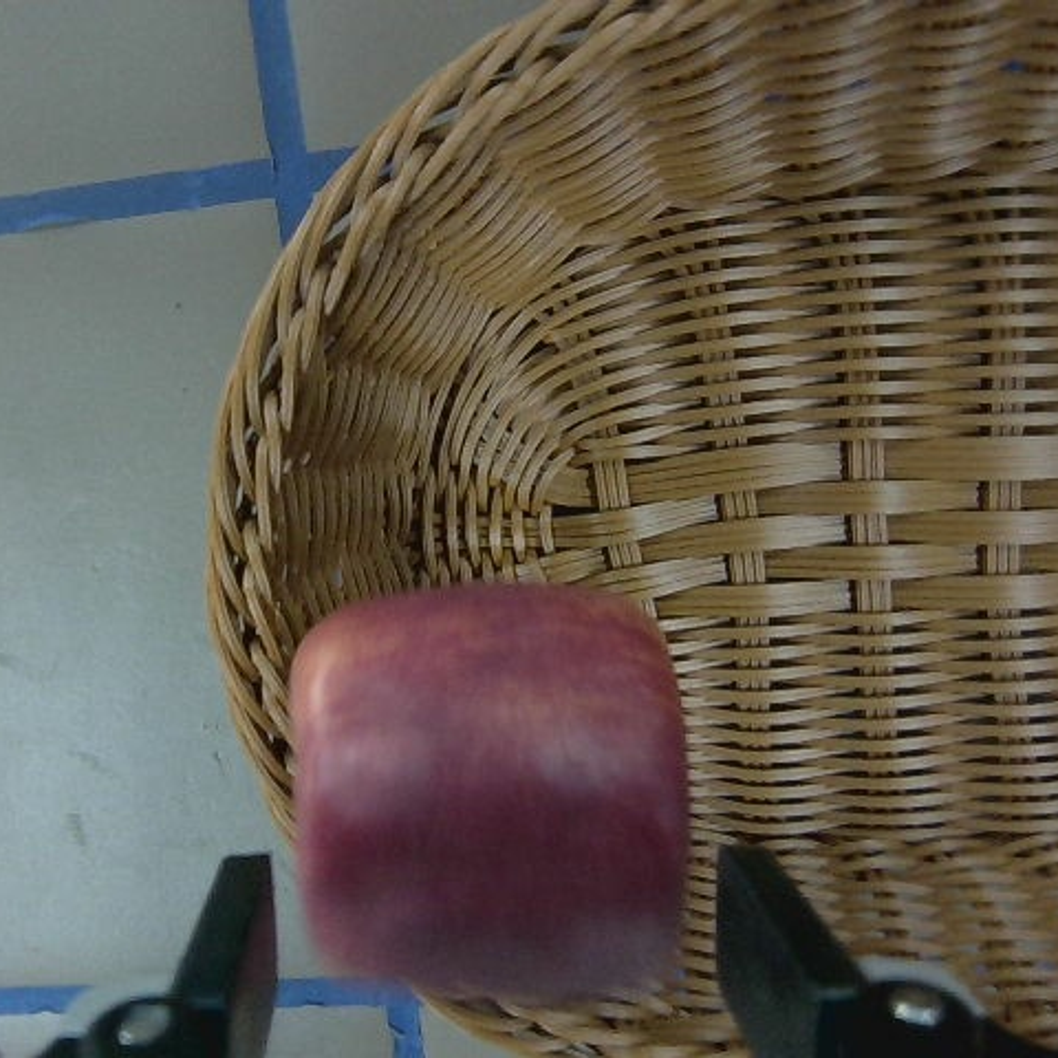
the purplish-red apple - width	0.069 m
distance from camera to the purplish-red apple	0.175 m
